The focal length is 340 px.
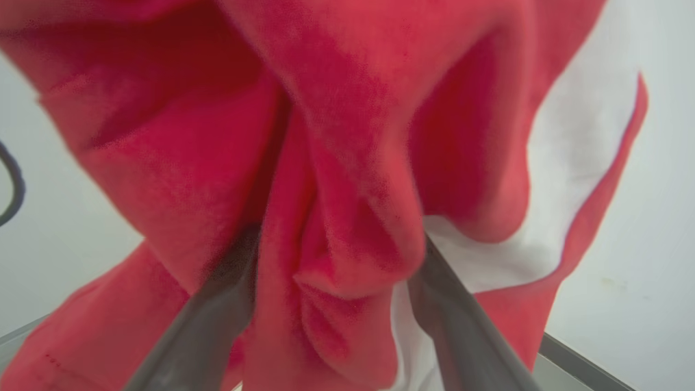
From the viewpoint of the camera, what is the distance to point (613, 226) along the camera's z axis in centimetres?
42.2

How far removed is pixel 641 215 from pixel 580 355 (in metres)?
0.256

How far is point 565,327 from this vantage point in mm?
517

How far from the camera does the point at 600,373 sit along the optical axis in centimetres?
49.9

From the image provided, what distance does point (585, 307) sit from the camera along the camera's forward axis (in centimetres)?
48.4

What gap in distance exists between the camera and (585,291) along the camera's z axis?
0.476m

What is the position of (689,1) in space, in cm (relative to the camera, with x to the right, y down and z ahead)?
(32.5, -18.5, 30.2)

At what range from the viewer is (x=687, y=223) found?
363mm

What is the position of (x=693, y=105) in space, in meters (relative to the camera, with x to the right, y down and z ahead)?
(0.350, -0.092, 0.327)

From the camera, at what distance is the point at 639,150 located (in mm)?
375

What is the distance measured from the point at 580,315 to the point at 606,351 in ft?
0.202

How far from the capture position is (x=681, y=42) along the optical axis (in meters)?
0.318

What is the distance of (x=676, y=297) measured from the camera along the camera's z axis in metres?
0.393

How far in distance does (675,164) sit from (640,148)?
0.120 ft

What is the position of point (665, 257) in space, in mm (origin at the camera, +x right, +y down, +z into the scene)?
(379, 74, 389)

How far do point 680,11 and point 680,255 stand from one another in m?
0.266

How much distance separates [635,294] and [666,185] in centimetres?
15.5
